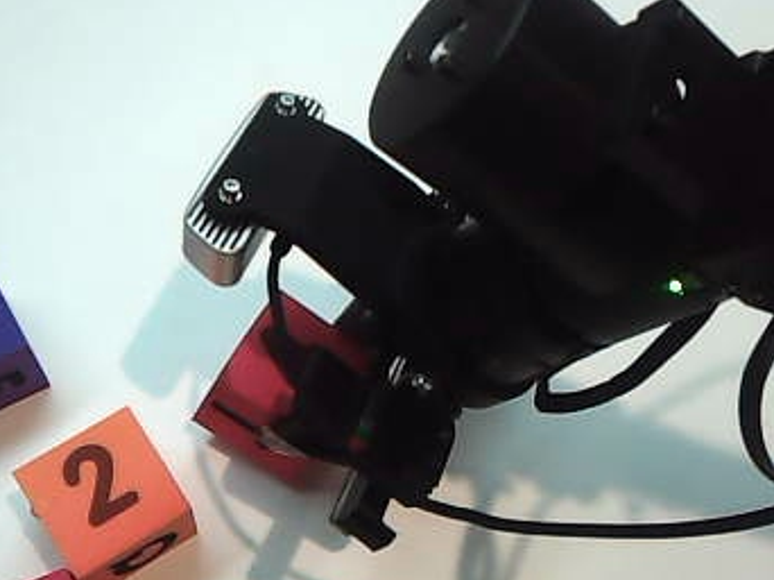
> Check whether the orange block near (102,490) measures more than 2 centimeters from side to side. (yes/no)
yes
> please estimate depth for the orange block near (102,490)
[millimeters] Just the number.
399
